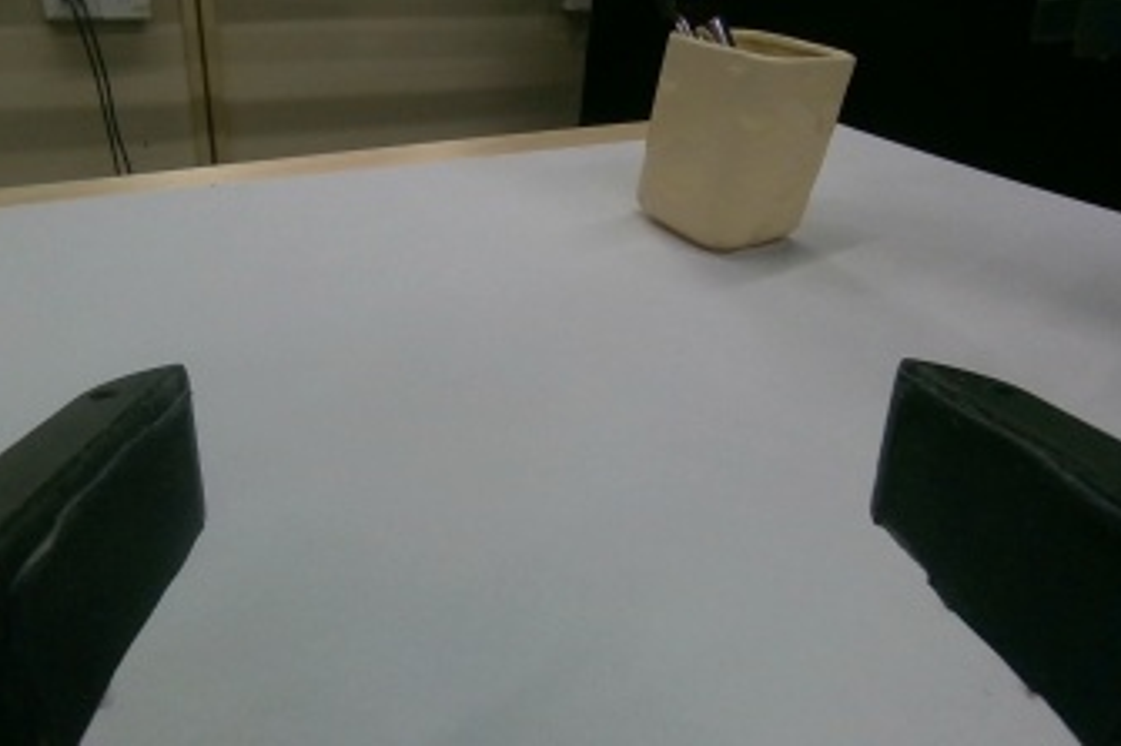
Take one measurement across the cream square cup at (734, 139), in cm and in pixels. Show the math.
Actual size ~ 9.4 cm
Edge pixels: (655, 119), (821, 161)
Size in the image = sqrt((821 - 655)**2 + (161 - 119)**2) = 171 px
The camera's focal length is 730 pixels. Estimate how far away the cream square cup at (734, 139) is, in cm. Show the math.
Depth = focal length * actual size / size in the image = 730 * 9.4 / 171 = 40.1 cm
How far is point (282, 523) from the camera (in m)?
0.221
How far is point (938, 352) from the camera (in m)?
0.343
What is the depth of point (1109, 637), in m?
0.067
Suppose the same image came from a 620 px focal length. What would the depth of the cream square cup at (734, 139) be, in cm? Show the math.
Depth = focal length * actual size / size in the image = 620 * 9.4 / 171 = 34.1 cm
